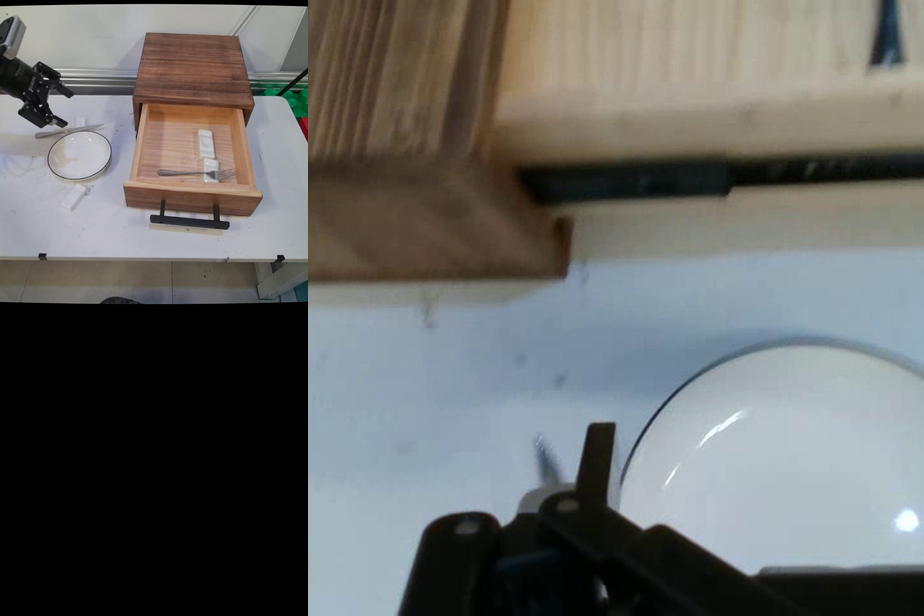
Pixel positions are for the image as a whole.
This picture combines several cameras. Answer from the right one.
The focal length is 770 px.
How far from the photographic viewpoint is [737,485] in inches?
14.74

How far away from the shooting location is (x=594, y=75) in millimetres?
470

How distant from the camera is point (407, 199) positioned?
0.378 m

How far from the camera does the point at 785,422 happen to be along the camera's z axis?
1.242 ft

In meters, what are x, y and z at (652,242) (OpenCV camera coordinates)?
(0.021, -0.038, 0.448)

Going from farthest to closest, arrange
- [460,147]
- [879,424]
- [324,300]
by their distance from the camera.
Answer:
[324,300]
[879,424]
[460,147]

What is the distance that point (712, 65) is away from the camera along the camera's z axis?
0.452 metres

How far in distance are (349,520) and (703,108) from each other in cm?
28.2

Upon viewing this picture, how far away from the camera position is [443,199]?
374mm

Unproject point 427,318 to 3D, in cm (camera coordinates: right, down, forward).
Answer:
(-11.0, 0.6, 46.2)

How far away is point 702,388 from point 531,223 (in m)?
0.125

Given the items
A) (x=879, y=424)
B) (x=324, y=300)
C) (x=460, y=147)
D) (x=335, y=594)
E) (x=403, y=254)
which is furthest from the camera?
(x=324, y=300)

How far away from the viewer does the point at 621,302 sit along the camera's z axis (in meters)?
0.437

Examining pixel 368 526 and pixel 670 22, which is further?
pixel 670 22

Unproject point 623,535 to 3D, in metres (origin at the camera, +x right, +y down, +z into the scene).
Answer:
(0.001, 0.034, 0.115)

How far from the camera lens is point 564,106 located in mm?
355

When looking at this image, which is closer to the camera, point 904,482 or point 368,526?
point 904,482

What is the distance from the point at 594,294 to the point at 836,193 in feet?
0.473

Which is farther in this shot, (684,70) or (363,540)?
(684,70)

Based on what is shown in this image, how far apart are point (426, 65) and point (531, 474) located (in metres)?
0.208

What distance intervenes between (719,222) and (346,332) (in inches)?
9.08

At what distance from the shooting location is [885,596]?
0.100 metres

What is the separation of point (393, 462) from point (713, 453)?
0.581ft
